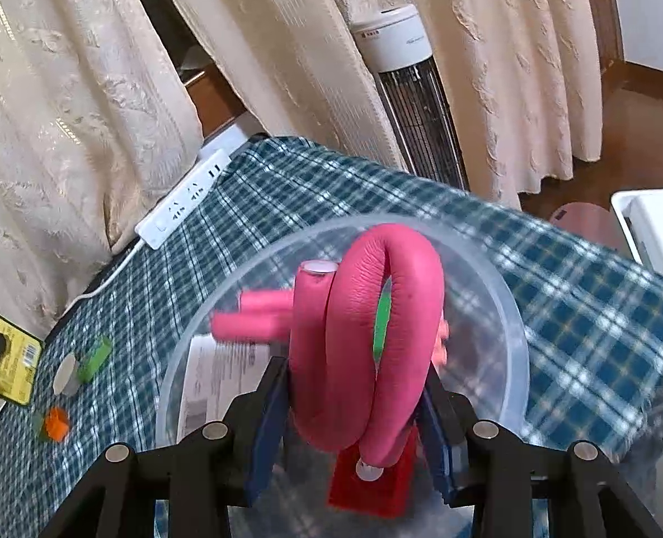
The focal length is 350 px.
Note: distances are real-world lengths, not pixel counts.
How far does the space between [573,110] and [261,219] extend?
1.21m

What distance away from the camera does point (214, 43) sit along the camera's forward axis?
449 millimetres

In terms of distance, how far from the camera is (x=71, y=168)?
1.334 feet

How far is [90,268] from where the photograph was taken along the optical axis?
0.50 metres

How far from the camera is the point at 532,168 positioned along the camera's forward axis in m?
1.00

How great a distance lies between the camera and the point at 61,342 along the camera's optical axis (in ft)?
1.52

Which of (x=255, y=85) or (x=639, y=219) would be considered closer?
(x=639, y=219)

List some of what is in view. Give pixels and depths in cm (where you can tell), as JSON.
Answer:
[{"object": "tall tower heater", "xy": [418, 105], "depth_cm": 56.5}, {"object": "red block", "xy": [383, 483], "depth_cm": 12.6}, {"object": "printed white carton", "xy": [222, 373], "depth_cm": 20.1}, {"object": "pink foam tube", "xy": [389, 324]}]

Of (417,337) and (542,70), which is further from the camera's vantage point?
(542,70)

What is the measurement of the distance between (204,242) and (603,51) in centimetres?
234.0

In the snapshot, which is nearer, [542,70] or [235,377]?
[235,377]

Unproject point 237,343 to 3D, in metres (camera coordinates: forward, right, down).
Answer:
(0.212, -0.061, 0.047)

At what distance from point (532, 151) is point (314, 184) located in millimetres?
963

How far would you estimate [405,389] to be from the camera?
0.09 m

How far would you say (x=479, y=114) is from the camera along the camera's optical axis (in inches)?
28.29

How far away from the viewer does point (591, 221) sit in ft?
3.10

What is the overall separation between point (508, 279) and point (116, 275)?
1.685ft

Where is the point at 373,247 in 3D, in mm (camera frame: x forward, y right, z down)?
(96, 12, -6)
